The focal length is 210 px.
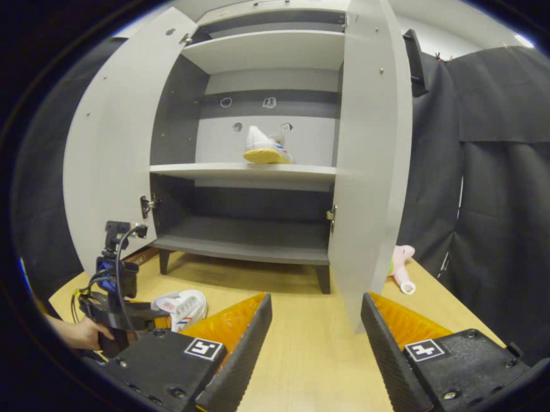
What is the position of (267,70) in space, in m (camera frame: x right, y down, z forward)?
(-0.062, -0.564, 0.597)

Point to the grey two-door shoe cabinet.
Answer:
[263,175]

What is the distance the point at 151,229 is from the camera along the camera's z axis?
1.475 ft

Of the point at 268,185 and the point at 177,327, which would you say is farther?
the point at 268,185

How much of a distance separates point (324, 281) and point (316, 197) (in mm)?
315

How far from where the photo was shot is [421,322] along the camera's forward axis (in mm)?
72

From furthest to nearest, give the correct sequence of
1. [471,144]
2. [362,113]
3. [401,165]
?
[471,144], [362,113], [401,165]

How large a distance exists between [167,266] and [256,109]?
0.623 metres

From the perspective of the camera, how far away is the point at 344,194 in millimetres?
298

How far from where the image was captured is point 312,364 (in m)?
0.231

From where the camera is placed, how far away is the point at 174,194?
0.578 m

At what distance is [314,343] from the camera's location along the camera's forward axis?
28.2 cm

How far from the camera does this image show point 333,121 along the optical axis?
60.1cm

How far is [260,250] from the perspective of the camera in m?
0.433

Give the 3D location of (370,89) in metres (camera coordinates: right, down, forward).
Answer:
(0.105, -0.166, 0.191)

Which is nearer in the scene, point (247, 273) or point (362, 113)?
point (362, 113)

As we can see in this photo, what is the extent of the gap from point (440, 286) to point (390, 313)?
1.940ft

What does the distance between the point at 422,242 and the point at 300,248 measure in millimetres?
818
